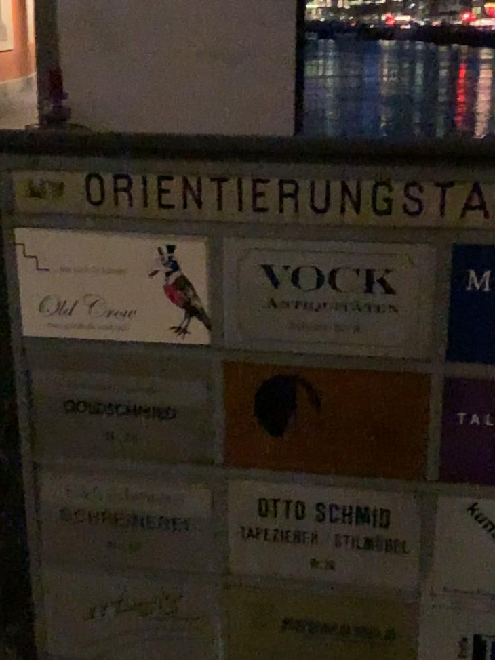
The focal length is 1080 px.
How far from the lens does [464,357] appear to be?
1638 mm

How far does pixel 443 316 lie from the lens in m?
1.63

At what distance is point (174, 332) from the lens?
5.73 ft

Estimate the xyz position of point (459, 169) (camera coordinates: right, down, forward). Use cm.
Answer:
(31, -23, 157)

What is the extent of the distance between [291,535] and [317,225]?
20.6 inches

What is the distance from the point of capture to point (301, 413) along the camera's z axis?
1.72 meters

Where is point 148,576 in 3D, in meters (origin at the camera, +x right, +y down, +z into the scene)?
(-0.17, 0.43, 1.88)

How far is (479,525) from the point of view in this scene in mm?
1700

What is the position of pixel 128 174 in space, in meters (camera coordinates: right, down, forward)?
(-0.18, -0.24, 1.69)

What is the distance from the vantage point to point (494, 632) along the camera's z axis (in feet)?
5.72

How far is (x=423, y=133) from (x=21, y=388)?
79 centimetres

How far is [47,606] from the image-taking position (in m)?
1.94

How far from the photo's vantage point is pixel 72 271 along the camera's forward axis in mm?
1761

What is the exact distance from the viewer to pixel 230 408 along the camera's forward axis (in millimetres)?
1751
